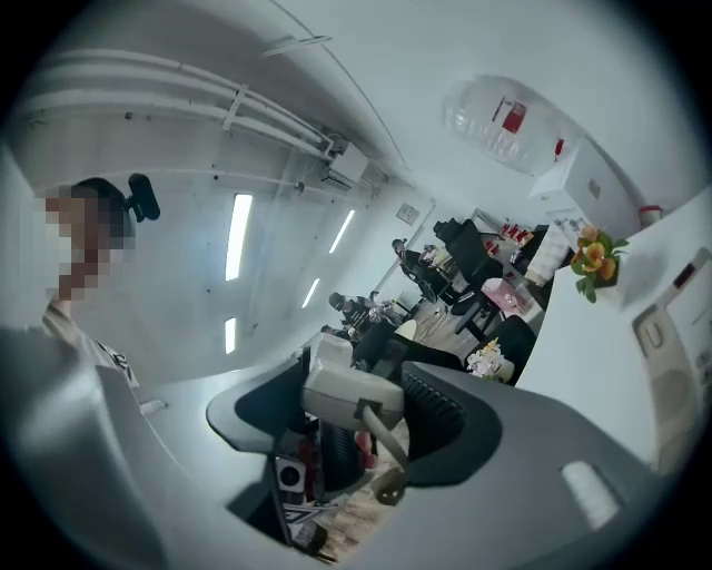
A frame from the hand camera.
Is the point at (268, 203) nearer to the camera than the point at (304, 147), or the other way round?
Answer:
the point at (304, 147)
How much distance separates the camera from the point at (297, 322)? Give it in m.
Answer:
5.92 m
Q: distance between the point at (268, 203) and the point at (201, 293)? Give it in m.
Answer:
2.07 m
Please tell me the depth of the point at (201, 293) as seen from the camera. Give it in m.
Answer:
2.51 m
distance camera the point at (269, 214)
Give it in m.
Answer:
2.68 m
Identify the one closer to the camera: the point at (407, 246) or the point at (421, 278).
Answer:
the point at (421, 278)
